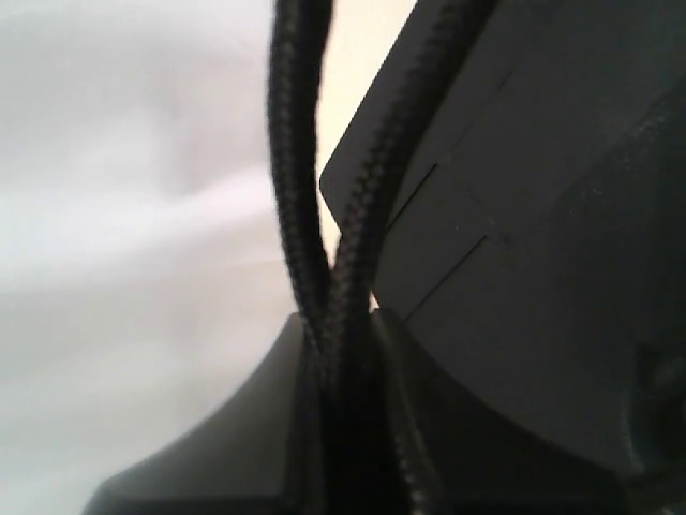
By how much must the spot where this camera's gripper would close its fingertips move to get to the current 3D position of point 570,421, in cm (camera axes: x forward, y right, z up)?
(5.7, 7.5, -3.0)

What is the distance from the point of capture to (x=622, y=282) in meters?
0.160

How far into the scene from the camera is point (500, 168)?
0.196 m

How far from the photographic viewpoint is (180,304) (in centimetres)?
38.4

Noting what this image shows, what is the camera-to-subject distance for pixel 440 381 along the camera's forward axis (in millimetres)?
84

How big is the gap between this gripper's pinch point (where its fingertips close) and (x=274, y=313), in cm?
32.1

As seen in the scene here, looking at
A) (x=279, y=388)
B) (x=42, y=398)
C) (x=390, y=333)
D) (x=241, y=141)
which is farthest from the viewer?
(x=241, y=141)

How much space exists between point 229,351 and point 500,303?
267 mm

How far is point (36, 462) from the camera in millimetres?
341

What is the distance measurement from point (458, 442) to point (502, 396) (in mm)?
147

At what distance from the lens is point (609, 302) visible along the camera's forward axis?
0.164 meters

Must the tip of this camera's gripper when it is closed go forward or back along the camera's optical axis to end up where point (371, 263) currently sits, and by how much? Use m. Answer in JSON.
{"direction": "back", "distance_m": 0.030}

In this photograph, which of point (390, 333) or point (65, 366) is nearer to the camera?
point (390, 333)

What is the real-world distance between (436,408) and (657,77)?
12.6cm

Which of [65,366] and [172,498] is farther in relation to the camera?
[65,366]

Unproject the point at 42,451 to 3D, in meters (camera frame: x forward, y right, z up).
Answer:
(0.342, -0.192, -0.140)

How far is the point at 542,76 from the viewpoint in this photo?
0.175m

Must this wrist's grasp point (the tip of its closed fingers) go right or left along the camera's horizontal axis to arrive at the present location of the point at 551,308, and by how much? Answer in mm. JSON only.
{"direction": "right", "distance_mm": 70}

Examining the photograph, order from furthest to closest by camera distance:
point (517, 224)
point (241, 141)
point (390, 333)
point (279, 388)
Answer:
point (241, 141)
point (517, 224)
point (390, 333)
point (279, 388)

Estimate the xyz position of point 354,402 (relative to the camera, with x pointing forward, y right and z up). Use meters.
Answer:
(0.097, 0.002, -0.031)

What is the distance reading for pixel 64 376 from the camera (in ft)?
1.133

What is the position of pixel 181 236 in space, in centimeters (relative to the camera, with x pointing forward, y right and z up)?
(38.0, -11.4, -0.2)

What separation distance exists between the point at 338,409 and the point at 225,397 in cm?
34.2

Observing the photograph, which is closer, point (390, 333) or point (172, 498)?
point (172, 498)

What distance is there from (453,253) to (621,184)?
0.073 metres

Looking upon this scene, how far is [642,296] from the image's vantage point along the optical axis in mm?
155

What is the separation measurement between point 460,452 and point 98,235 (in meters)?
0.335
